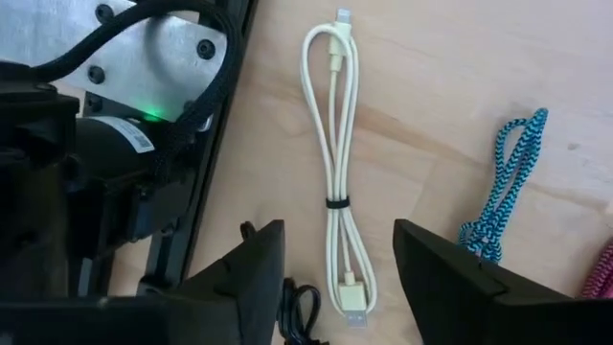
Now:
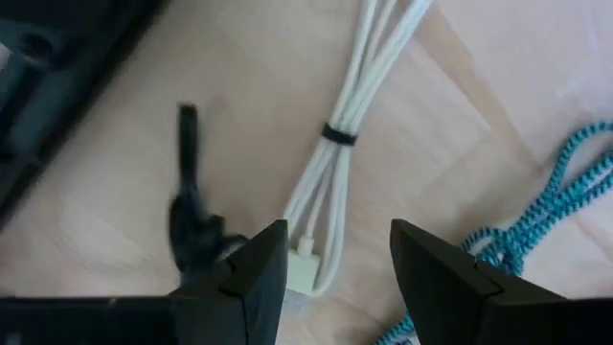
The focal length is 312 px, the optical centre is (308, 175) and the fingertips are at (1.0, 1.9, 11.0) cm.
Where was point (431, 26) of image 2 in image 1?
[362, 115]
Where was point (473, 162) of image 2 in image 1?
[437, 182]
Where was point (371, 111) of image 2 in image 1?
[350, 179]
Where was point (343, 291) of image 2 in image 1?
[392, 300]
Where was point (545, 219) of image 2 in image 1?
[504, 199]
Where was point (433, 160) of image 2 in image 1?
[408, 191]
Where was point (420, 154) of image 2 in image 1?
[396, 192]
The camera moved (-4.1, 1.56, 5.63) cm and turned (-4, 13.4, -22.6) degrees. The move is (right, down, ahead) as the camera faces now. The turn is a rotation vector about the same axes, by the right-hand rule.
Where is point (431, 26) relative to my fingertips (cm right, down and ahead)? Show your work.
In image 1: (362, 115)
Lens distortion: small
Corrected for the turn = (362, 115) rotated by (4, -13.4, 22.6) degrees = (314, 105)
Parallax in x = 314 - 431 = -117 px
Pixels from centre = 314 - 308 = 6 px
Depth = (focal length · move right - pixels from centre · move ahead) / parallax = (312 · (-4.1) - 6 · 5.63) / (-117) = (-1279.2 - 33.78) / (-117) = -1312.98 / (-117) = 11.2 cm
Right of the camera = (x - centre x) · depth / focal length = (431 - 308) · 11.2 / 312 = 4.4 cm
Down from the camera = (y - centre y) · depth / focal length = (26 - 175) · 11.2 / 312 = -5.3 cm
Offset = (right, down, depth) - fingertips = (4.4, -5.3, 11.2) - (1.0, 1.9, 11.0) = (3.4, -7.2, 0.2) cm
Is that point where the fingertips would close? no
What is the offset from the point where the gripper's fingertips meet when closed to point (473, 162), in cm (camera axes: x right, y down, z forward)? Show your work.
In image 1: (437, 182)
Lens distortion: small
Corrected for the turn = (437, 182) rotated by (4, -13.4, 22.6) degrees = (352, 193)
Parallax in x = 352 - 473 = -121 px
Pixels from centre = 352 - 308 = 44 px
Depth = (focal length · move right - pixels from centre · move ahead) / parallax = (312 · (-4.1) - 44 · 5.63) / (-121) = (-1279.2 - 247.72) / (-121) = -1526.92 / (-121) = 12.6 cm
Right of the camera = (x - centre x) · depth / focal length = (473 - 308) · 12.6 / 312 = 6.7 cm
Down from the camera = (y - centre y) · depth / focal length = (162 - 175) · 12.6 / 312 = -0.5 cm
Offset = (right, down, depth) - fingertips = (6.7, -0.5, 12.6) - (1.0, 1.9, 11.0) = (5.7, -2.4, 1.6) cm
Is that point where the fingertips would close? no
